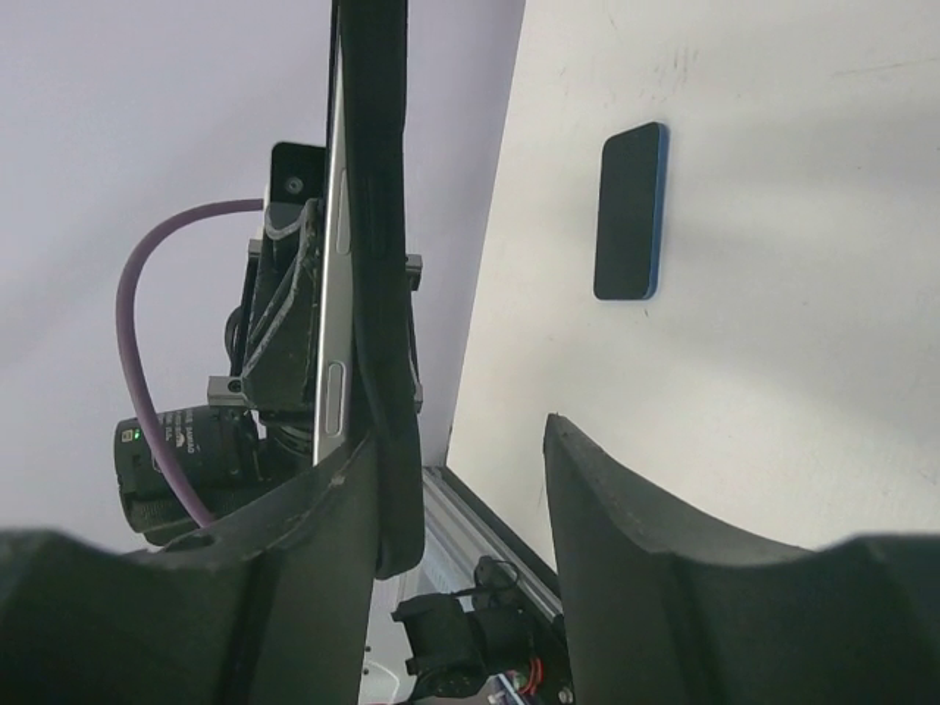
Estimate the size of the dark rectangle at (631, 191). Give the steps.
True span ≈ 14.4 cm
Opposite edges: (625, 300), (636, 128)
Span in pixels = sqrt((636 - 625)^2 + (300 - 128)^2) = 172 px
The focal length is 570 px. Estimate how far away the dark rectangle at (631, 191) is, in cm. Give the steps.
Depth = focal length * true span / span in pixels = 570 * 14.4 / 172 = 47.7 cm
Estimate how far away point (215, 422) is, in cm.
26.9
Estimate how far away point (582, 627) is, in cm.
9.9
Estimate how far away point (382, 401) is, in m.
0.13
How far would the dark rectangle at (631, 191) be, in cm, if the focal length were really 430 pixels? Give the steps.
Depth = focal length * true span / span in pixels = 430 * 14.4 / 172 = 36.0 cm
